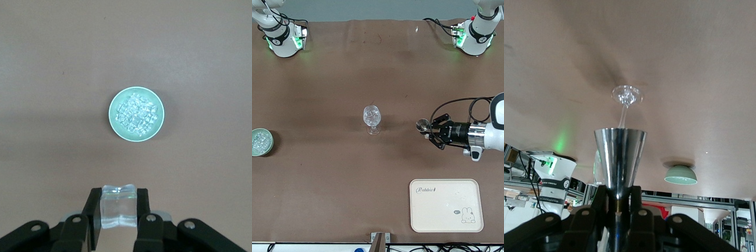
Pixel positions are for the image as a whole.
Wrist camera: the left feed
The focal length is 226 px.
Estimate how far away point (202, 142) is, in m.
0.604
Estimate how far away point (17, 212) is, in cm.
63.8
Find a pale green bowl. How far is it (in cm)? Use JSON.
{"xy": [113, 124], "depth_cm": 56.8}
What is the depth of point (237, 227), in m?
0.636
